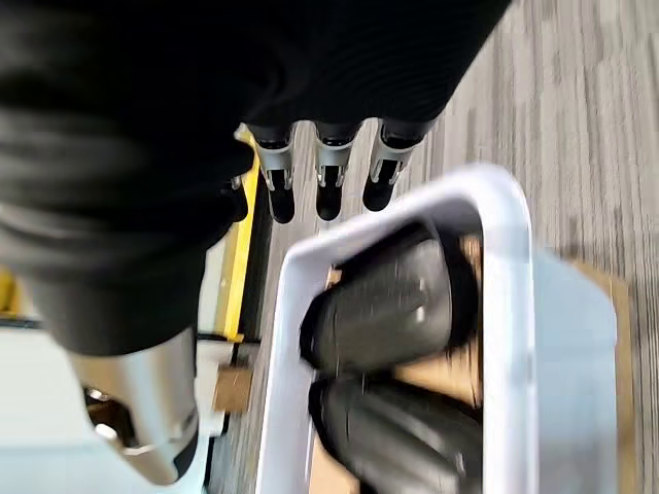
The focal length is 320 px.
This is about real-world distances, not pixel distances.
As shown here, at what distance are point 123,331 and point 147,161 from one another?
0.033 meters

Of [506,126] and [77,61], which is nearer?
[77,61]

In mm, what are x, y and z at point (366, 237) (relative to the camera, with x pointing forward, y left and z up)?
(353, -57, 28)

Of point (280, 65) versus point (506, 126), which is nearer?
point (280, 65)

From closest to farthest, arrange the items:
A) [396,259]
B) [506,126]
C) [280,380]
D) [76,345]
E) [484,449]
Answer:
1. [76,345]
2. [484,449]
3. [396,259]
4. [280,380]
5. [506,126]

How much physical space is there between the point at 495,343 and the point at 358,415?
0.639ft

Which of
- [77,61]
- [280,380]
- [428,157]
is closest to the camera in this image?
[77,61]

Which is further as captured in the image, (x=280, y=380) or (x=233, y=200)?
(x=280, y=380)

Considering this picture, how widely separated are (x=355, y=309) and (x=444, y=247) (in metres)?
0.129

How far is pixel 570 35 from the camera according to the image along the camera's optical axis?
1.823 ft

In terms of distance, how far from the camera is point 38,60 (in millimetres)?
39

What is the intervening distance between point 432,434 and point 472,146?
0.629 m

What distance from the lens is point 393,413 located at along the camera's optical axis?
302mm

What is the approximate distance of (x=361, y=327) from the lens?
0.344 meters

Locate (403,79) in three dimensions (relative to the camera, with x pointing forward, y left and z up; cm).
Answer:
(7.1, -1.9, 4.0)

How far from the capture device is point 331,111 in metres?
0.079

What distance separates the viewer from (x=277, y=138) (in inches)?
5.05

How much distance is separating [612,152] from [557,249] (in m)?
0.160

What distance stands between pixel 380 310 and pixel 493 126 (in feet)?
1.832

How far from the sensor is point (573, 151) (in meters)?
0.535

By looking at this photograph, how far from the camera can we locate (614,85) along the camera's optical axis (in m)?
0.496

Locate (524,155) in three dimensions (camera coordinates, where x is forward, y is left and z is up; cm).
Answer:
(60.2, -38.8, 19.7)

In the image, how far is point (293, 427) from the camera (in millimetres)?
464
